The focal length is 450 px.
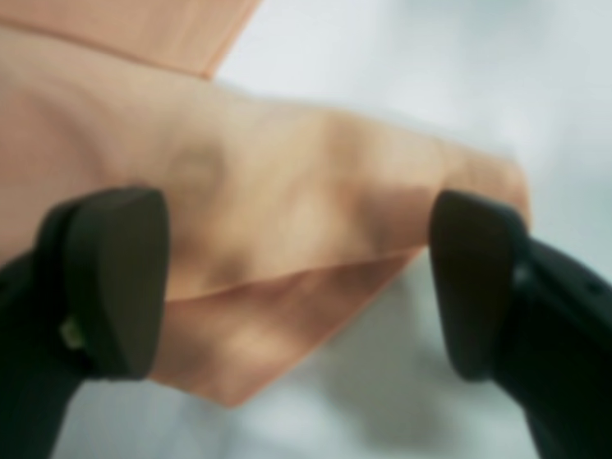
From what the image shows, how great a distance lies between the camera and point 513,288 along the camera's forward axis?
7.2 centimetres

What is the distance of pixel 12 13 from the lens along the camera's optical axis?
0.155m

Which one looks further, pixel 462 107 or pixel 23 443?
pixel 462 107

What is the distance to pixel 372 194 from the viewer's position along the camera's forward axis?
0.131m

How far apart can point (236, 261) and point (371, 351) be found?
0.051m

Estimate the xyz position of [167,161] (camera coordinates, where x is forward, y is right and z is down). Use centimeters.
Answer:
(13.6, -4.2, -2.0)

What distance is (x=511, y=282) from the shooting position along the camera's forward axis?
0.072 metres

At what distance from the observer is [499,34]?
14.9 cm

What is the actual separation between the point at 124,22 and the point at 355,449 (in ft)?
0.532

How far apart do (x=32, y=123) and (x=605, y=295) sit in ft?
0.507

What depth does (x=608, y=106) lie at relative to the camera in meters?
0.142

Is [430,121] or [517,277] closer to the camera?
[517,277]

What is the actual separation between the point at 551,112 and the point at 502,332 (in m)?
0.098

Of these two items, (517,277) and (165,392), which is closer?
(517,277)

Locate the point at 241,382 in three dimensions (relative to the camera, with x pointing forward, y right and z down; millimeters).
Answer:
(136, -20, 47)

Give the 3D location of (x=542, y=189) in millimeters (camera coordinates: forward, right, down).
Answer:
(143, 74, -12)

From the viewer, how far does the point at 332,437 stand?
0.143m

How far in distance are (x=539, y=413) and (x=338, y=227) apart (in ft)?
0.242

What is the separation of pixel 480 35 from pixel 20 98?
14.7 cm

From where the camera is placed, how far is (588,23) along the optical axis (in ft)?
0.476

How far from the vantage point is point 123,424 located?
0.150 m
